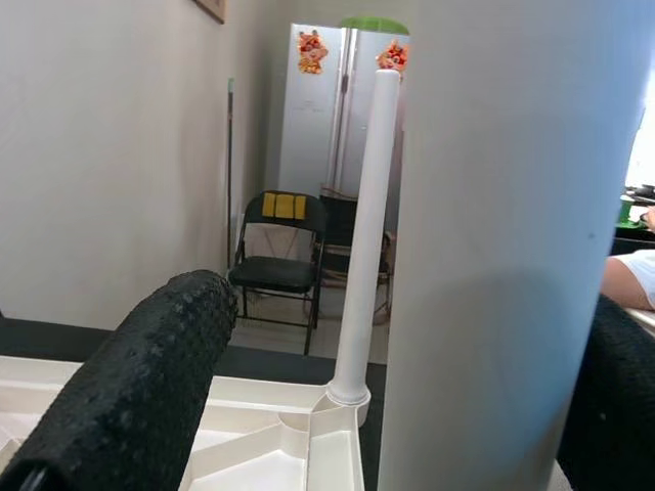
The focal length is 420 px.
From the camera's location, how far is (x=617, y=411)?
64mm

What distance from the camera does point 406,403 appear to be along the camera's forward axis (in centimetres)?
7.4

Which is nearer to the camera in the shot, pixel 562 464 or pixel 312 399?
pixel 562 464

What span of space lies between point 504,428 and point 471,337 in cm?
1.7

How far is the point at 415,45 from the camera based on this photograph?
0.065 m

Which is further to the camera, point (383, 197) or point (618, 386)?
point (383, 197)

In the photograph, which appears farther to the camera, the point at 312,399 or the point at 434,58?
the point at 312,399

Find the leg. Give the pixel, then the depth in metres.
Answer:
[500,256], 0.060 metres

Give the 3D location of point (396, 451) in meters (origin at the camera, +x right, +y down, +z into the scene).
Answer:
(0.013, 0.039, 0.078)

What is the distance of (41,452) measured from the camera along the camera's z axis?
0.053 metres

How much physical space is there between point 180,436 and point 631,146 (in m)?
0.083

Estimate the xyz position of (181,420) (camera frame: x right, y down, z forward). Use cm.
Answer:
(-2.4, 2.8, 6.8)

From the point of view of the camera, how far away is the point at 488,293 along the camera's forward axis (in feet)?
0.203

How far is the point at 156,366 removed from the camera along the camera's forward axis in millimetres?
63

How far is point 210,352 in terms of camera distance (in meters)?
0.081

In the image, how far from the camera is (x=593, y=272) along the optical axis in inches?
2.48
